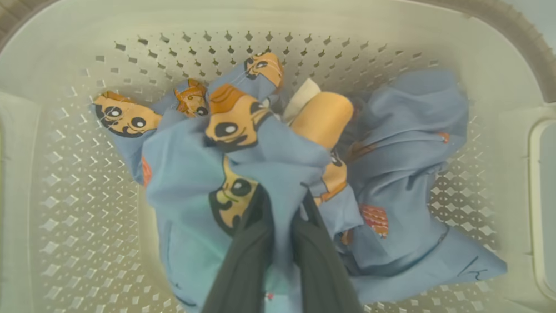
- Can you tell how far the cream basket at column 290, row 9 is from the camera?
- Close to 13.4 centimeters.
- What's the camera depth reading for the spot at pixel column 335, row 182?
- Approximately 11.5 centimeters.
- How far is the cream basket at column 290, row 9 from the spot at pixel column 336, row 63?
- They're about 5.7 centimeters apart.
- What's the distance from my viewpoint to the spot at pixel column 516, row 246?
- Close to 15.0 centimeters.
- Estimate depth: the spot at pixel column 497, row 268.
- The depth is 14.6 centimeters.
